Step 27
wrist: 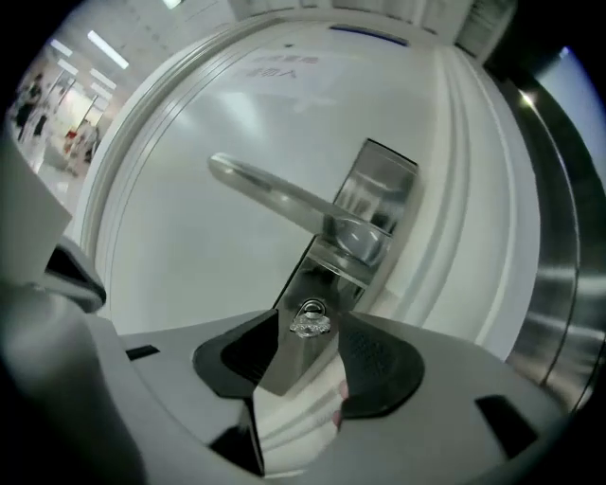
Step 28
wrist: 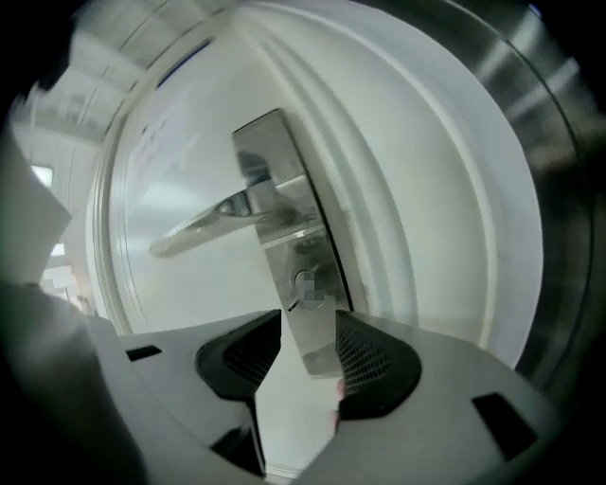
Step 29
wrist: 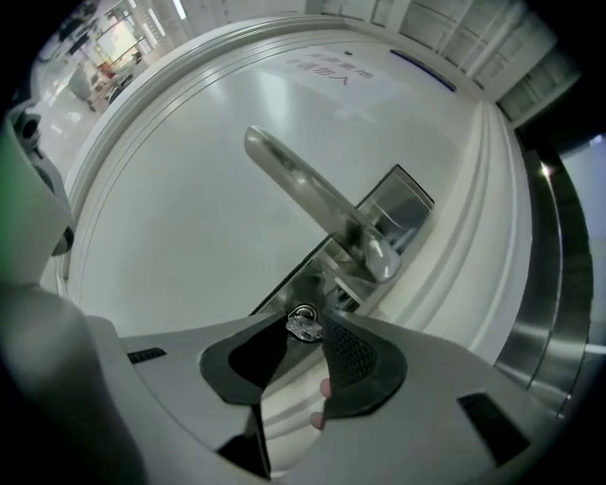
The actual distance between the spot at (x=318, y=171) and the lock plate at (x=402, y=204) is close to 101 millimetres.
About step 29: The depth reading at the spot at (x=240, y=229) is 143 millimetres.
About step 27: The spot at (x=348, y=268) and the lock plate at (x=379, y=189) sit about 87 millimetres from each other.
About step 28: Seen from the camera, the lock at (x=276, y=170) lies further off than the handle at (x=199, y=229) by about 50 millimetres.
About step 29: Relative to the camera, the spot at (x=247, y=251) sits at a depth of 140 millimetres.
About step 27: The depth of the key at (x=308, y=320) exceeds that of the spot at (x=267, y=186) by 43 millimetres.
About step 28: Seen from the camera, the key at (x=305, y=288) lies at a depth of 132 millimetres.
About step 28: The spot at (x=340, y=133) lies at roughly 97 millimetres from the camera.
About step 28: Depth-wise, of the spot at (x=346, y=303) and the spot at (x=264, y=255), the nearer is the spot at (x=346, y=303).
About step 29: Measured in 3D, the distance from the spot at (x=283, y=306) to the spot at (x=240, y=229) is 89 millimetres.
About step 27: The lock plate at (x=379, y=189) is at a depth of 133 millimetres.
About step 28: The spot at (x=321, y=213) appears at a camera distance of 133 millimetres.
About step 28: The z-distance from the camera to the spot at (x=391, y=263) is 96 millimetres.
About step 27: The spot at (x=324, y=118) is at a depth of 154 millimetres.
